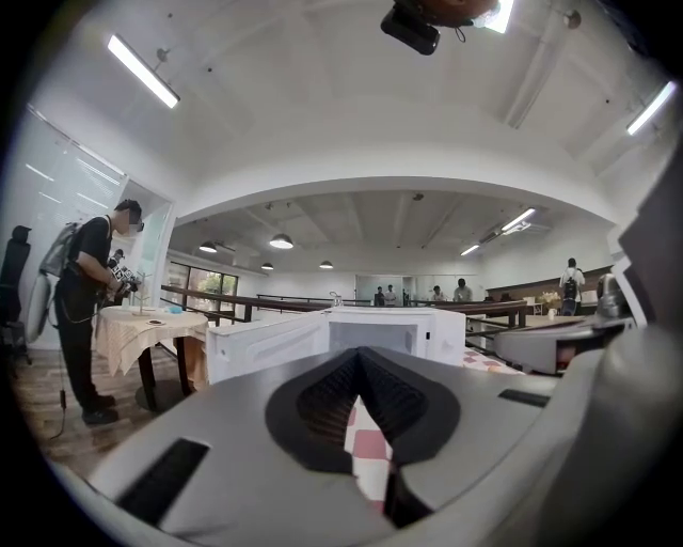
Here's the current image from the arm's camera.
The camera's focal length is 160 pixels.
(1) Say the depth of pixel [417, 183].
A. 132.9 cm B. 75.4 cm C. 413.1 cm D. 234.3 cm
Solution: A
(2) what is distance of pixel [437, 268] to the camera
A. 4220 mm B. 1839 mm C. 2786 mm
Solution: A
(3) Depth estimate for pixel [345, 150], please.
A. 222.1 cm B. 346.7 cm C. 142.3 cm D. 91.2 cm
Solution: C
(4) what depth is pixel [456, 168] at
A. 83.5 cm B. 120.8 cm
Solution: B
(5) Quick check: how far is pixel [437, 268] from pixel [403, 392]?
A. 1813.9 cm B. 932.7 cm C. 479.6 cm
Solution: C
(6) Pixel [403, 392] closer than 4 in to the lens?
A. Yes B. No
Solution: A
